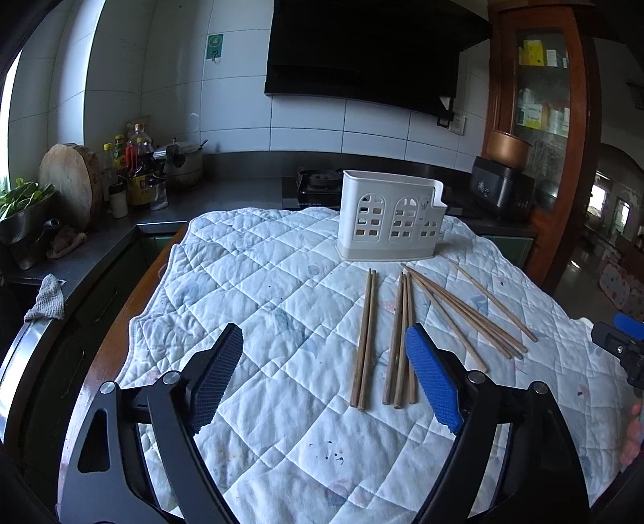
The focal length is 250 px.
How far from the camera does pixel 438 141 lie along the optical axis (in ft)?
3.629

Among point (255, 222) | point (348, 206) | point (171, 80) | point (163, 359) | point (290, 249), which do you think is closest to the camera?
point (163, 359)

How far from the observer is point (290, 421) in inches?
7.08

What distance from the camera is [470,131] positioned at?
3.566 ft

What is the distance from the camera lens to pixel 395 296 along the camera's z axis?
34.8cm

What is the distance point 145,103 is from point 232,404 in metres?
1.289

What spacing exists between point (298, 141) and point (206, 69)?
572 millimetres

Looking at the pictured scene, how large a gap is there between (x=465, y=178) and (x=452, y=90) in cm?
52.2

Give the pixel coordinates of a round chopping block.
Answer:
(72,181)

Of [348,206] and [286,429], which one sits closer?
[286,429]

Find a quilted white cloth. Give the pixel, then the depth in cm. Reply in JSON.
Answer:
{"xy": [261, 306], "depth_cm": 31.1}

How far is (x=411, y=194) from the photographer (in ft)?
1.227

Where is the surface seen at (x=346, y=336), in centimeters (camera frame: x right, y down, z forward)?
(2.5, 8.6, 27.6)

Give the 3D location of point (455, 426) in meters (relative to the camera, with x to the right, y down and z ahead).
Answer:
(0.039, 0.050, 0.055)

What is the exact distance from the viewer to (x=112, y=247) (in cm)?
44.9

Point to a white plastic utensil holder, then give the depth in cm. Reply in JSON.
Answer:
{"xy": [388, 215], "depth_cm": 38.9}

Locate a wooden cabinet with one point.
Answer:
(543, 121)

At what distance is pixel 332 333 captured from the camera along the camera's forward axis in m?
0.279

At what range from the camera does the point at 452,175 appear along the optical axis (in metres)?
1.189

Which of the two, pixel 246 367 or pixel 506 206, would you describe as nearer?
pixel 246 367

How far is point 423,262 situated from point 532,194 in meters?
0.878
